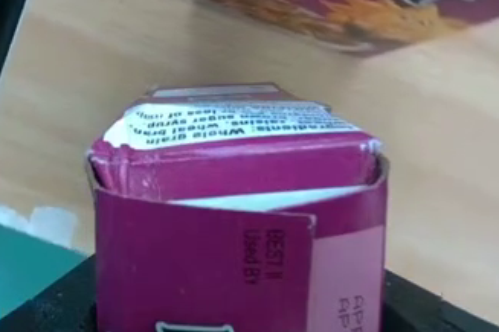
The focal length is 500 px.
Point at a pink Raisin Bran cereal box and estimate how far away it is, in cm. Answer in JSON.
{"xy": [238, 177], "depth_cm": 6.3}
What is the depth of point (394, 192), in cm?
20.5
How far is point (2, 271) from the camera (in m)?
0.246
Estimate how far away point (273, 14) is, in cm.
17.4
